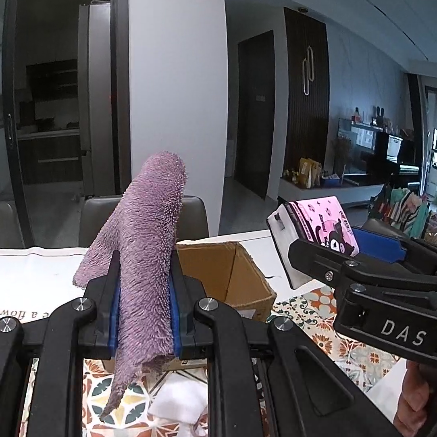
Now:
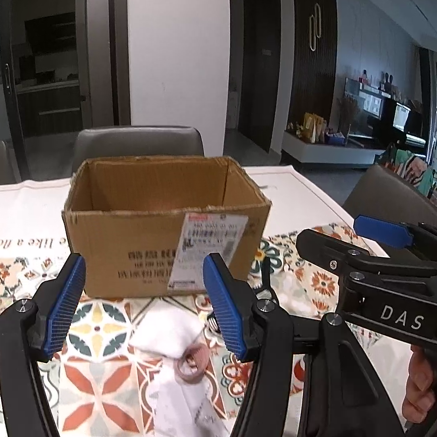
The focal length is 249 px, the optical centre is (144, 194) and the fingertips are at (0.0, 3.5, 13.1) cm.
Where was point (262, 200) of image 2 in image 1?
[268, 292]
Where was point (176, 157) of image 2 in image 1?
[187, 243]
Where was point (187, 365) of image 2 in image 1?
[201, 427]
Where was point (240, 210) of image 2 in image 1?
[248, 305]
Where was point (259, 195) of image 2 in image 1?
[265, 285]
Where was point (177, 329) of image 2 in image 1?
[190, 397]
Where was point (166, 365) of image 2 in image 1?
[182, 429]
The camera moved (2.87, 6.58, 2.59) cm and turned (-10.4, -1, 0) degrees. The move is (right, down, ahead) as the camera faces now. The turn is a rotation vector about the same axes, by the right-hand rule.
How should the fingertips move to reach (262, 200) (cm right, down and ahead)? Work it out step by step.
Match in image 1: (268, 292)
Lens distortion: too large to triangulate
Depth ~ 26.8 cm
Right of the camera ~ 13.9 cm
Down from the camera ~ 0.7 cm
Offset = (right, down, depth) - fingertips = (13.9, 0.7, 26.8) - (0.0, 3.5, 13.1) = (13.9, -2.8, 13.7) cm
Between the fingers? no
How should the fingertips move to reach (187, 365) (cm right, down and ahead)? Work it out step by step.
Match in image 1: (201, 427)
Lens distortion: too large to triangulate
Depth ~ 23.5 cm
Right of the camera ~ 5.0 cm
Down from the camera ~ 19.8 cm
Offset = (right, down, depth) - fingertips = (5.0, 19.8, 23.5) - (0.0, 3.5, 13.1) = (5.0, 16.3, 10.4) cm
Between the fingers? no
